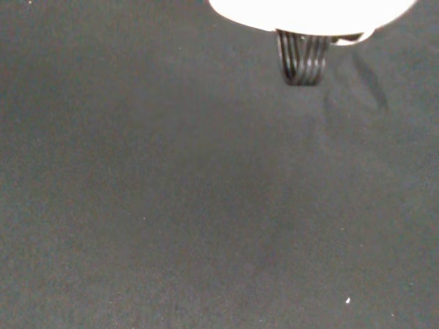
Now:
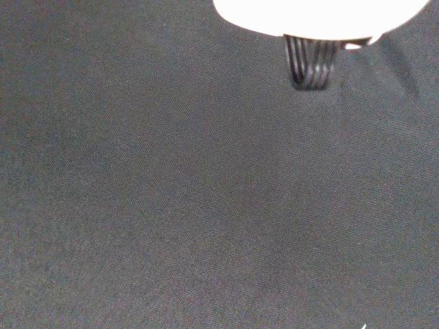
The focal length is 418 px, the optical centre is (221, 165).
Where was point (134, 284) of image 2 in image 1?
[153, 260]
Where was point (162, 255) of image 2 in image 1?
[177, 236]
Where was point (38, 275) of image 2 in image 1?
[74, 252]
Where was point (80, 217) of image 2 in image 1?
[110, 204]
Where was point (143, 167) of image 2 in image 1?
[162, 163]
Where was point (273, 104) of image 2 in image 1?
[269, 113]
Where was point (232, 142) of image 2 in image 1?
[235, 143]
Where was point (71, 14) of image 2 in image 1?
[105, 39]
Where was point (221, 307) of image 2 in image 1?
[227, 281]
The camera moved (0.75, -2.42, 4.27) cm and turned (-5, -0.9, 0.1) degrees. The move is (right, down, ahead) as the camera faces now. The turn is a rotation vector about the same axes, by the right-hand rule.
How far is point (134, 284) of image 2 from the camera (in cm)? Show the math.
In image 1: (153, 260)
Lens distortion: small
With the camera's turn undone = (153, 260) rotated by (5, 0.9, -0.1) degrees = (161, 222)
Parallax in y = 222 - 284 = -62 px
Pixels from centre = 222 - 165 = 57 px
Depth = (focal length * move down - pixels from centre * move ahead) / parallax = (418 * (-2.42) - 57 * 4.27) / (-62) = (-1011.56 - 243.39) / (-62) = -1254.95 / (-62) = 20.2 cm
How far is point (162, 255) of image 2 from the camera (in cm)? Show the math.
In image 1: (177, 236)
Lens distortion: small
With the camera's turn undone = (177, 236) rotated by (5, 0.9, -0.1) degrees = (184, 199)
Parallax in y = 199 - 255 = -56 px
Pixels from centre = 199 - 165 = 34 px
Depth = (focal length * move down - pixels from centre * move ahead) / parallax = (418 * (-2.42) - 34 * 4.27) / (-56) = (-1011.56 - 145.18) / (-56) = -1156.74 / (-56) = 20.7 cm
